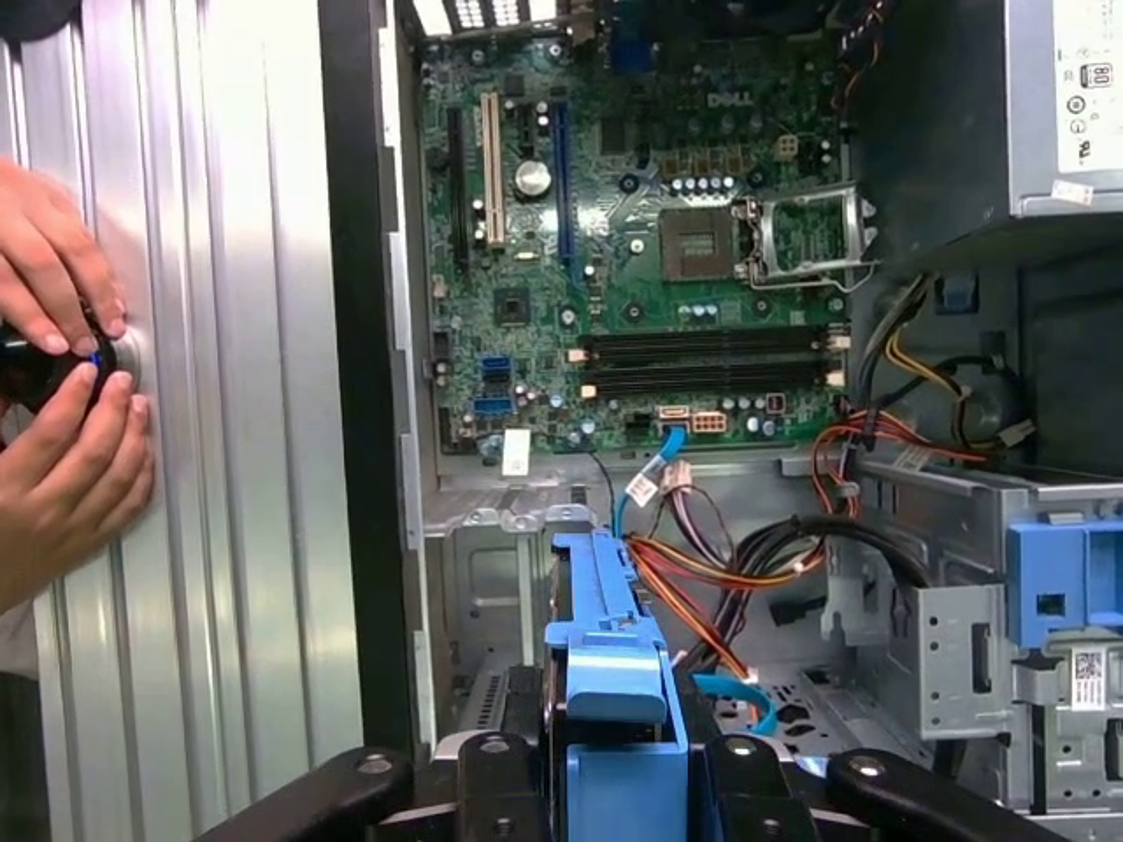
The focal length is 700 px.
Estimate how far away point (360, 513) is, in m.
0.259
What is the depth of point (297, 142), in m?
0.426
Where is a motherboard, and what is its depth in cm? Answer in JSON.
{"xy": [644, 253], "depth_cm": 40.7}
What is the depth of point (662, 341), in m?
0.405
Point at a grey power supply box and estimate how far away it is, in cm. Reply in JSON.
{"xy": [988, 113], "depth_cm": 27.5}
